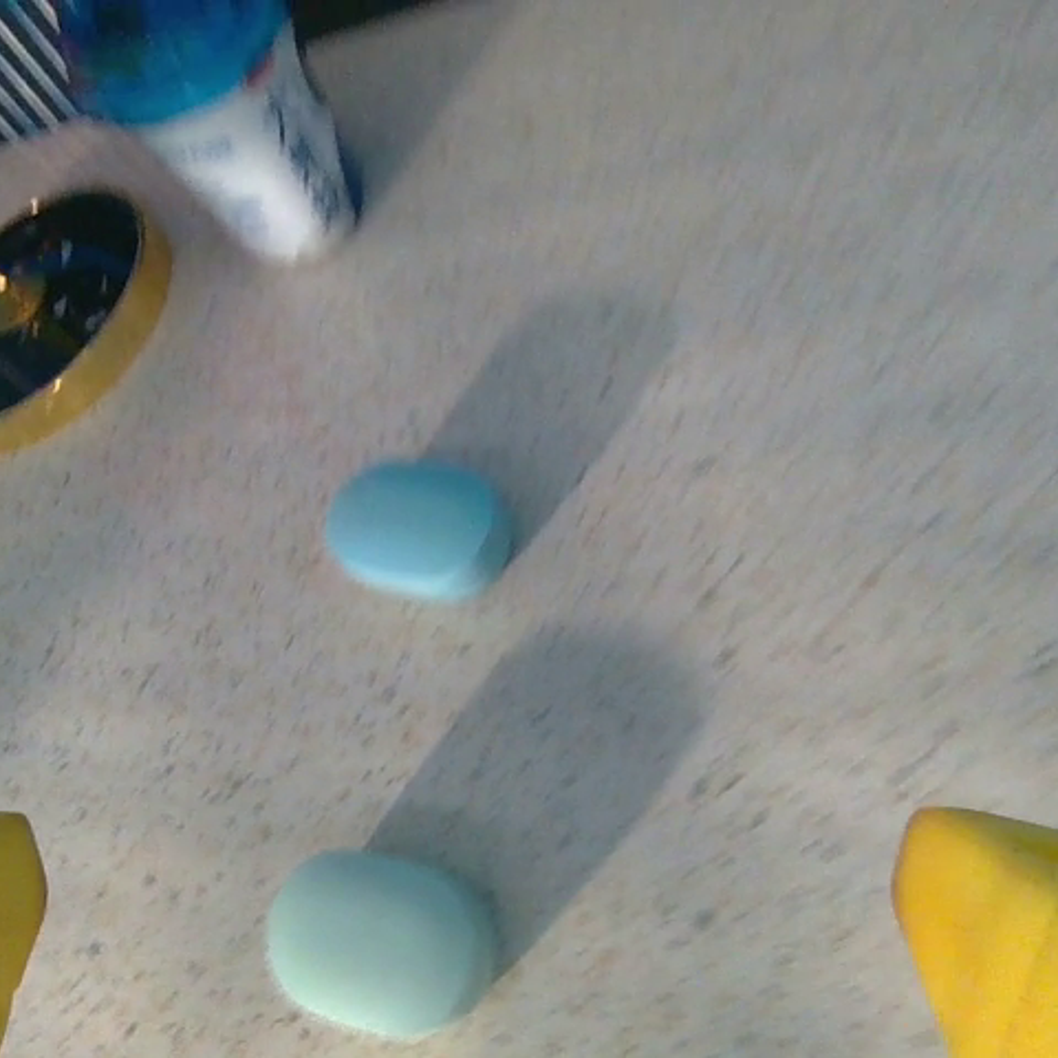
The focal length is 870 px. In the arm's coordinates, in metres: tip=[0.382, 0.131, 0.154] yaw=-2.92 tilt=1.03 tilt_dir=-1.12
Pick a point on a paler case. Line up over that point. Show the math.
Paler case: pixel (382, 942)
Going straight down, the gripper lands at: (681, 958)
Gap right in the picture ≈ -0.069 m
Gap up in the picture ≈ 0.004 m
Picture right, in the arm's axes = (cos(yaw), sin(yaw)) = (cos(-2.92), sin(-2.92)) = (-0.976, -0.220)
Picture up, in the arm's axes = (-sin(yaw), cos(yaw)) = (0.220, -0.976)
Move = gap right × picture right + gap up × picture up = -0.069 × (-0.976, -0.220) + 0.004 × (0.220, -0.976) = (0.068, 0.011) m
New position = tip + move = (0.382, 0.131) + (0.068, 0.011) = (0.450, 0.142) m
Length of the move = √(0.068² + 0.011²) = 0.069 m
Lined up already (within 0.02 m)? 0.069 ≥ 0.02, so no
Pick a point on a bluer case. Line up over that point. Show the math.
Bluer case: pixel (417, 532)
Going straight down, the gripper lands at: (681, 958)
Gap right in the picture ≈ -0.059 m
Gap up in the picture ≈ 0.118 m
Picture right, in the arm's axes = (cos(yaw), sin(yaw)) = (cos(-2.92), sin(-2.92)) = (-0.976, -0.220)
Picture up, in the arm's axes = (-sin(yaw), cos(yaw)) = (0.220, -0.976)
Move = gap right × picture right + gap up × picture up = -0.059 × (-0.976, -0.220) + 0.118 × (0.220, -0.976) = (0.084, -0.102) m
New position = tip + move = (0.382, 0.131) + (0.084, -0.102) = (0.466, 0.029) m
Length of the move = √(0.084² + (-0.102)²) = 0.132 m
Lined up already (within 0.02 m)? 0.132 ≥ 0.02, so no
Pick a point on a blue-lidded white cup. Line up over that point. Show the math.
Blue-lidded white cup: pixel (217, 111)
Going straight down, the gripper lands at: (681, 958)
Gap right in the picture ≈ -0.110 m
Gap up in the picture ≈ 0.268 m
Picture right, in the arm's axes = (cos(yaw), sin(yaw)) = (cos(-2.92), sin(-2.92)) = (-0.976, -0.220)
Picture up, in the arm's axes = (-sin(yaw), cos(yaw)) = (0.220, -0.976)
Move = gap right × picture right + gap up × picture up = -0.110 × (-0.976, -0.220) + 0.268 × (0.220, -0.976) = (0.166, -0.237) m
New position = tip + move = (0.382, 0.131) + (0.166, -0.237) = (0.548, -0.106) m
Length of the move = √(0.166² + (-0.237)²) = 0.289 m
Lined up already (within 0.02 m)? 0.289 ≥ 0.02, so no
